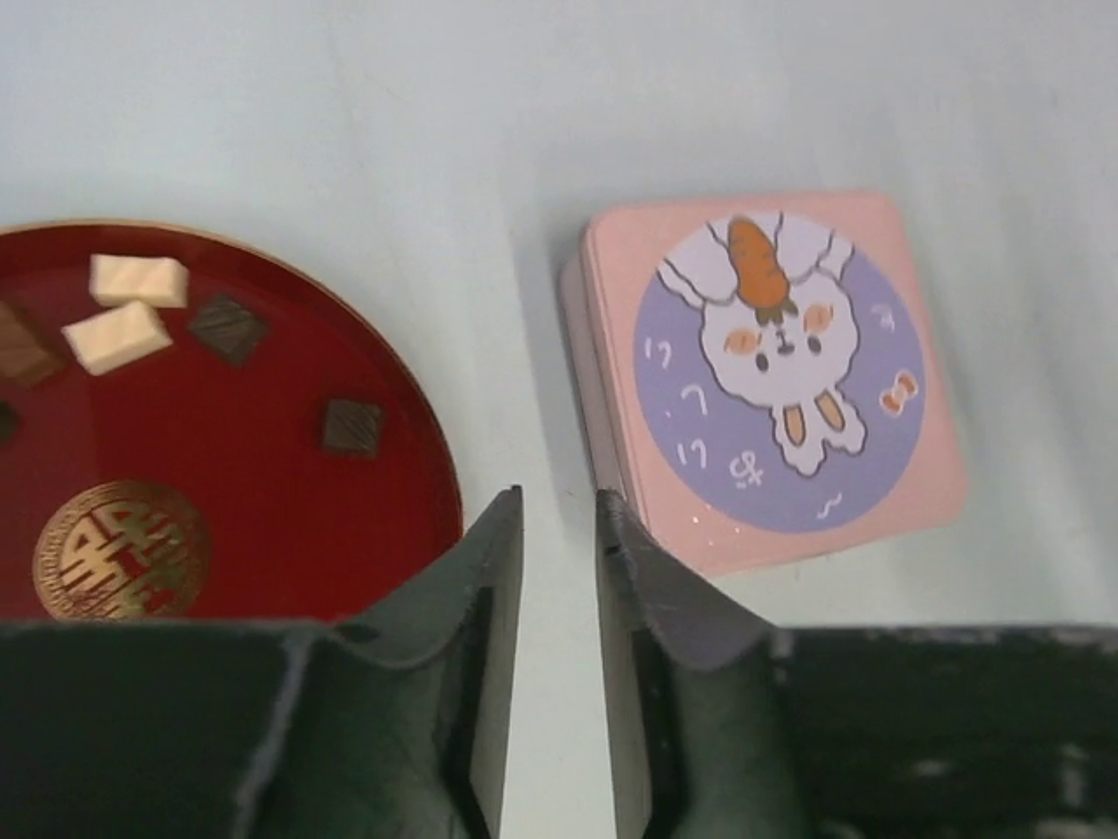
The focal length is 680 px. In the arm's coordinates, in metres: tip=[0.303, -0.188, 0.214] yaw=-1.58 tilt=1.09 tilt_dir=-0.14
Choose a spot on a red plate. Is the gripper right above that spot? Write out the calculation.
Red plate: pixel (172, 485)
Where the gripper would land: (465, 535)
Offset right in the image ≈ -0.135 m
Offset up in the image ≈ 0.022 m
Image right, in the arm's axes = (cos(yaw), sin(yaw)) = (cos(-1.58), sin(-1.58)) = (-0.009, -1.000)
Image up, in the arm's axes = (-sin(yaw), cos(yaw)) = (1.000, -0.009)
Move = offset right × image right + offset up × image up = -0.135 × (-0.009, -1.000) + 0.022 × (1.000, -0.009) = (0.023, 0.135) m
Goal = tip + move = (0.303, -0.188) + (0.023, 0.135) = (0.326, -0.053) m
Distance to move = √(0.023² + 0.135²) = 0.137 m
Lined up (within 0.02 m)? 0.137 ≥ 0.02, so no
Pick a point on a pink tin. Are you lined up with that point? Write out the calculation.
Pink tin: pixel (766, 411)
Where the gripper would land: (465, 535)
Offset right in the image ≈ 0.135 m
Offset up in the image ≈ 0.057 m
Image right, in the arm's axes = (cos(yaw), sin(yaw)) = (cos(-1.58), sin(-1.58)) = (-0.009, -1.000)
Image up, in the arm's axes = (-sin(yaw), cos(yaw)) = (1.000, -0.009)
Move = offset right × image right + offset up × image up = 0.135 × (-0.009, -1.000) + 0.057 × (1.000, -0.009) = (0.056, -0.136) m
Goal = tip + move = (0.303, -0.188) + (0.056, -0.136) = (0.359, -0.324) m
Distance to move = √(0.056² + (-0.136)²) = 0.147 m
Lined up (within 0.02 m)? 0.147 ≥ 0.02, so no
